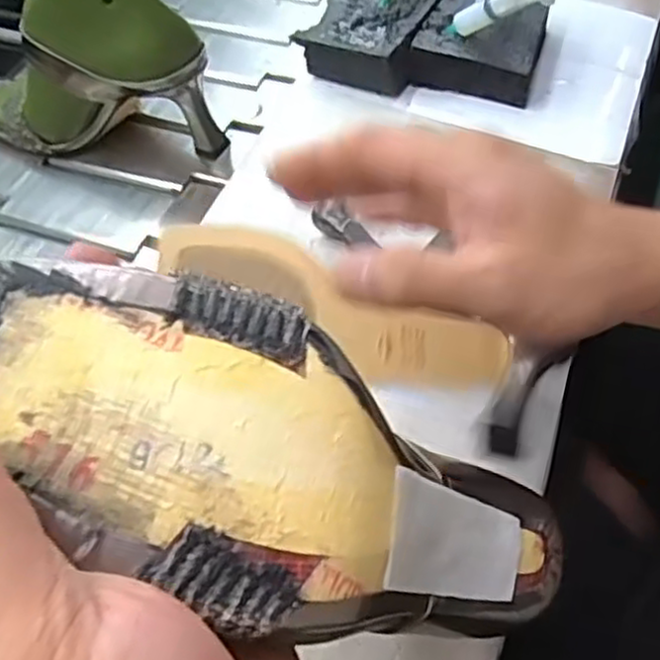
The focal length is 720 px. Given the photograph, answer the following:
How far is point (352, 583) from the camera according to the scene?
19.3 cm

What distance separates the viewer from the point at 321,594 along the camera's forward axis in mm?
187

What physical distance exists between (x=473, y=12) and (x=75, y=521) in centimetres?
41.9

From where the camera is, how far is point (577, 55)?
506 mm

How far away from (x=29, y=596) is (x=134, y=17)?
0.44 meters

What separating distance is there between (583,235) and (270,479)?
0.14 meters

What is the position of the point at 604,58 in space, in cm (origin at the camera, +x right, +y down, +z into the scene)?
(20.6, -20.6, 50.0)

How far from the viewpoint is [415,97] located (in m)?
0.51

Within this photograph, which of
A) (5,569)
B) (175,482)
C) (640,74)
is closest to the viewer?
(5,569)

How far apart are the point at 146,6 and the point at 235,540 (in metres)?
0.43

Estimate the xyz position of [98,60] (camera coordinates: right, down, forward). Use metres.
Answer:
(-0.153, -0.187, 0.529)

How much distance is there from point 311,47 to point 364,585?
423mm

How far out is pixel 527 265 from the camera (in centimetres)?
24.9

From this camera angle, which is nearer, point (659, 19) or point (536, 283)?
point (536, 283)

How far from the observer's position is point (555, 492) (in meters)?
0.52

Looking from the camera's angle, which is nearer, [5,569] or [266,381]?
[5,569]

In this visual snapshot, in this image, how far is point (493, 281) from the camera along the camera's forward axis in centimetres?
25.1

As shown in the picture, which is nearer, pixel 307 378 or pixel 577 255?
pixel 307 378

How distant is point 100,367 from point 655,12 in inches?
20.95

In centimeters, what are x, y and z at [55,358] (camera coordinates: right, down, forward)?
(-6.2, 0.6, 18.9)

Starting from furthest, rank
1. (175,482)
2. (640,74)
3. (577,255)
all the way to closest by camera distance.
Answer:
(640,74)
(577,255)
(175,482)

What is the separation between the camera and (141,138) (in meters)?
0.64

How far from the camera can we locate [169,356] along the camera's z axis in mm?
194
